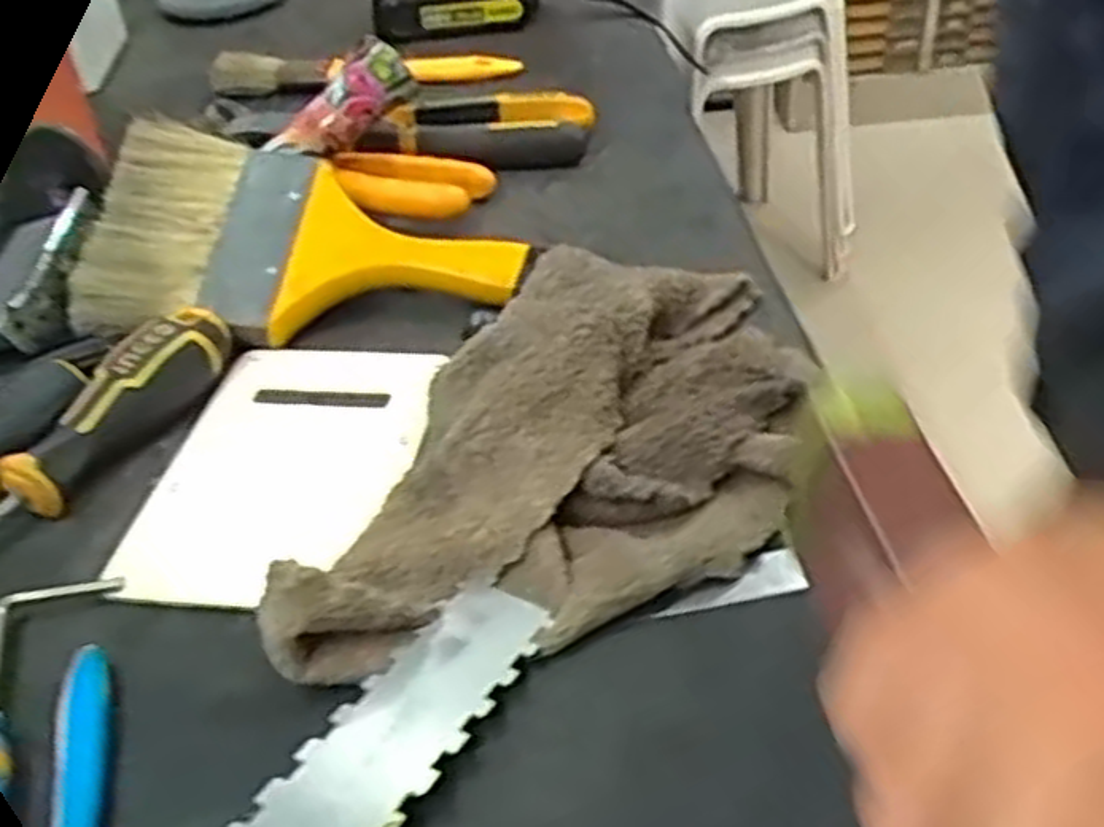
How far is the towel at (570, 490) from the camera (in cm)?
39.0
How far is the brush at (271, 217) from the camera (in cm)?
50.2
